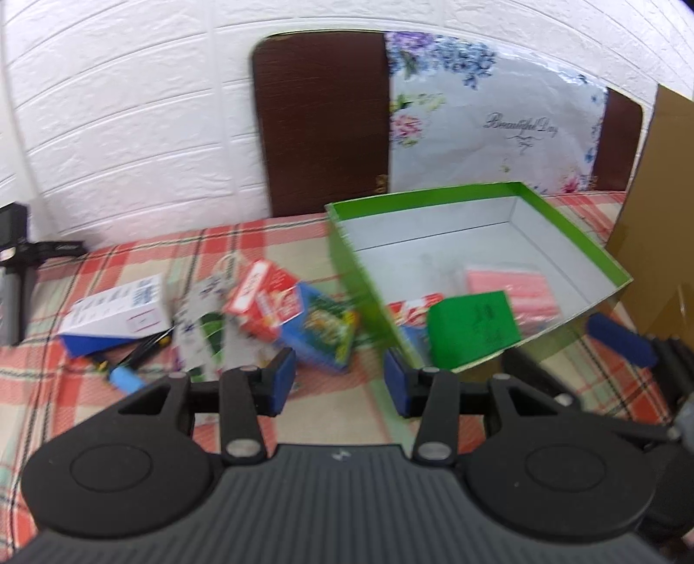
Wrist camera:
What's the depth to the spot at (461, 120) in centimeters?
Answer: 39.6
What's the depth to the spot at (269, 395) in centimeters?
Answer: 9.8
From where this photo was taken, how far away is the spot at (188, 273) in centimeters?
Answer: 35.4
From the camera's point of view, which is nearer: the spot at (455, 218) or the spot at (478, 367)?
Answer: spot at (478, 367)
Who's farther from the camera here, the spot at (435, 340) or the spot at (103, 247)?
Answer: spot at (103, 247)
Taking depth into account, what's the distance between the spot at (188, 273) and the spot at (461, 120) in centimeters?
Answer: 41.5
